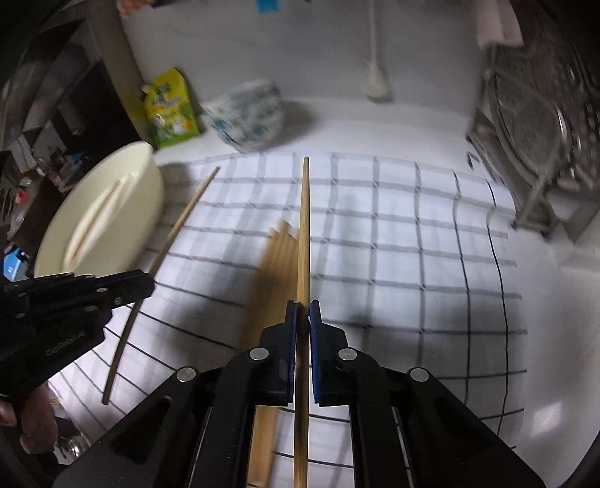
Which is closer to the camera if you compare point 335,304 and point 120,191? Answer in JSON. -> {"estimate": "point 335,304"}
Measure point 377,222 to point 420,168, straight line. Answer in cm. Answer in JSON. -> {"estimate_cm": 8.1}
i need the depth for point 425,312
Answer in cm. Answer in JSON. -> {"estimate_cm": 17.1}
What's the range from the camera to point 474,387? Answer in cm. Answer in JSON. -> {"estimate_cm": 12.6}
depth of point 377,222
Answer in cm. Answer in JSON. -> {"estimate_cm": 22.8}
